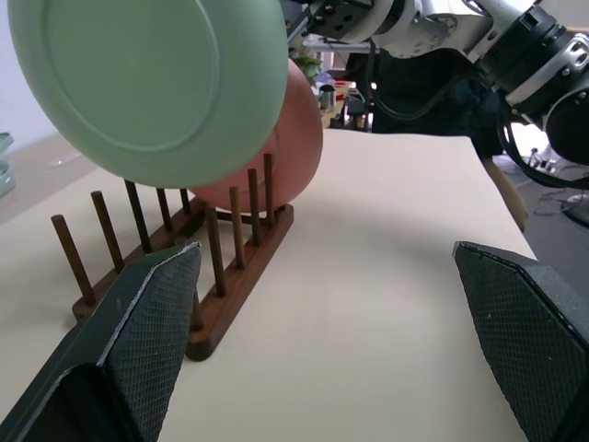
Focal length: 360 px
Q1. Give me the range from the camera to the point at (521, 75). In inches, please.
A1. About 12in.

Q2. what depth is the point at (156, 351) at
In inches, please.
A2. About 3in.

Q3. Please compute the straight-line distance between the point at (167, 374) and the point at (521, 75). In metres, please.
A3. About 0.34m.

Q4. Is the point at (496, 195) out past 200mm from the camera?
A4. Yes.

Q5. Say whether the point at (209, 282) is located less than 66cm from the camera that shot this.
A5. Yes.

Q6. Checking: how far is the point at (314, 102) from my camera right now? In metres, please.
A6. About 0.33m.

